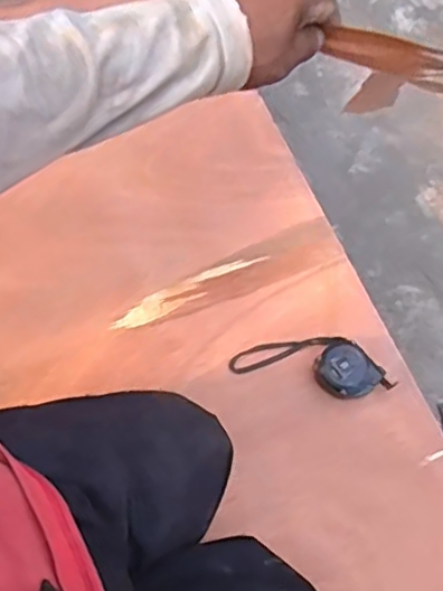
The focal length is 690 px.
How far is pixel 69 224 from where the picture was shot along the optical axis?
0.828 meters

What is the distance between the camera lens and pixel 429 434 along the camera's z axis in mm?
767

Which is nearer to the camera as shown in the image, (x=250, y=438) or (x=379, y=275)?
(x=250, y=438)

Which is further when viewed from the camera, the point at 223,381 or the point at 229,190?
the point at 229,190

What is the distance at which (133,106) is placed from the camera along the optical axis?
0.433m

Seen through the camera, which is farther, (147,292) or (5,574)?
(147,292)

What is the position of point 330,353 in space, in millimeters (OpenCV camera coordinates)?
(119, 63, 759)

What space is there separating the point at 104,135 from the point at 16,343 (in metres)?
0.401

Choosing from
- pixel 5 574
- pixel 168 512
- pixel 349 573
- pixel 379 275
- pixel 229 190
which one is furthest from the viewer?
pixel 379 275

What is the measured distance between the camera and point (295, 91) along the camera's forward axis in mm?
1078

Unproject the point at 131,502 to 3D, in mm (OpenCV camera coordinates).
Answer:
(-71, 163, 536)

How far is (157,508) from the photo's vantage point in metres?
0.562

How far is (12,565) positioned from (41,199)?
1.631 feet

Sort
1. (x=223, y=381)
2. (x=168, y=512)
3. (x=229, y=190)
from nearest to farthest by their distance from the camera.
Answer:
(x=168, y=512) < (x=223, y=381) < (x=229, y=190)

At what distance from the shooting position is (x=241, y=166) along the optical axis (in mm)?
869

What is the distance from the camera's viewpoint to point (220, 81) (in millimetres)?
449

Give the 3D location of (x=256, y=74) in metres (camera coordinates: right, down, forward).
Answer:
(0.023, -0.145, 0.469)

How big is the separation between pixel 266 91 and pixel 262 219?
1.014 ft

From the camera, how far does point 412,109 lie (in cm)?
108.3

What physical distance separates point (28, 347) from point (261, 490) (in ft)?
0.997

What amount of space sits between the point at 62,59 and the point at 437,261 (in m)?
0.738

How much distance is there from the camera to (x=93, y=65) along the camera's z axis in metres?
0.398

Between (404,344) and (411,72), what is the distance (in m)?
0.477
